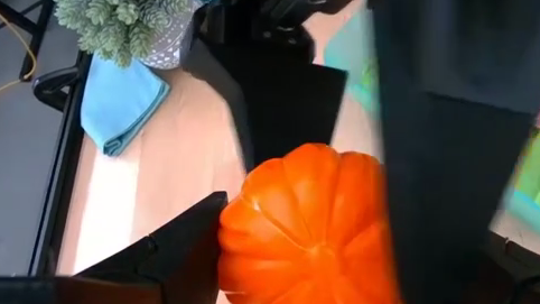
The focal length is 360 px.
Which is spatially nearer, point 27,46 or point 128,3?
point 128,3

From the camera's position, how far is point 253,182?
3.04 inches

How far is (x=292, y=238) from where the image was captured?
7.1cm

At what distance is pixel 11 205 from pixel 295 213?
2327 mm

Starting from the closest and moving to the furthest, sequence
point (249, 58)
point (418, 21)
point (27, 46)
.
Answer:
1. point (418, 21)
2. point (249, 58)
3. point (27, 46)

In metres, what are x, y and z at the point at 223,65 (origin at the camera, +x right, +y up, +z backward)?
(-0.015, 0.028, -0.117)

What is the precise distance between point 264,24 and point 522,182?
0.168 m

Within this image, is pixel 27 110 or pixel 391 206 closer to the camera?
pixel 391 206

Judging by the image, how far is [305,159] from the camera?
0.075 meters

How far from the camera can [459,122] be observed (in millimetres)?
53

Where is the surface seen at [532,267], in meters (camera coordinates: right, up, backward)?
(0.047, -0.021, -0.063)

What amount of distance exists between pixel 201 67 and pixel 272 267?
0.263 feet

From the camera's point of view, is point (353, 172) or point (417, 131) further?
point (353, 172)

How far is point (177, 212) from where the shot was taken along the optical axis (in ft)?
1.100

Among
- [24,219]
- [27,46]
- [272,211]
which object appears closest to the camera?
[272,211]

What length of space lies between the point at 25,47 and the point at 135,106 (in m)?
2.793

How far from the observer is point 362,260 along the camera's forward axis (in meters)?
0.069

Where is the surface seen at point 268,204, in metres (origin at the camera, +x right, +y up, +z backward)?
(0.000, -0.010, -0.073)

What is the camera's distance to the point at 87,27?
1.083 ft

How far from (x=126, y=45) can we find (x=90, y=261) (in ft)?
0.697

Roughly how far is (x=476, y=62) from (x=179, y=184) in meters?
0.319

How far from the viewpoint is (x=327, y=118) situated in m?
0.122

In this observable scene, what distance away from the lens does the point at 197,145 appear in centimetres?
35.3
